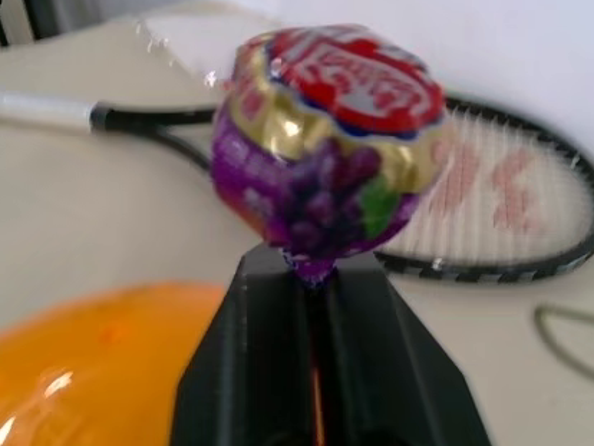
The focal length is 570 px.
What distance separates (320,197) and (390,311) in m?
0.02

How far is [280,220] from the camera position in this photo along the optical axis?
69 millimetres

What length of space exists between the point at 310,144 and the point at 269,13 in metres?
0.77

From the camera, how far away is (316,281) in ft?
0.26

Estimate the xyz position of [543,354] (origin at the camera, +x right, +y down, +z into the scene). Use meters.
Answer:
(0.157, 0.084, 0.370)

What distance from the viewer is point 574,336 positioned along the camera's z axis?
15.02 inches

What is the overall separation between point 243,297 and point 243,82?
1.12 inches

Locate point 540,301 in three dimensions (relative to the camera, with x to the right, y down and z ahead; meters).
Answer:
(0.169, 0.054, 0.402)

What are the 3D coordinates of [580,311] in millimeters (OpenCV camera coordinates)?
(193, 60, 396)

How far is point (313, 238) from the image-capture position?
6.9cm

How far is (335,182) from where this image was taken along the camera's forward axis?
6.6cm

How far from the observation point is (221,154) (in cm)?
7.3

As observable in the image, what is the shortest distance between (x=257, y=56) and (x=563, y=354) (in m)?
0.36

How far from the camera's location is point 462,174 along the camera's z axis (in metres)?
0.50

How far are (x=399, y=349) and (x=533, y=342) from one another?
34.5 centimetres

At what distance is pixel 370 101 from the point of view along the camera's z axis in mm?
69

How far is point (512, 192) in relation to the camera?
1.581 ft

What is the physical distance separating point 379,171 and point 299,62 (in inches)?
0.73
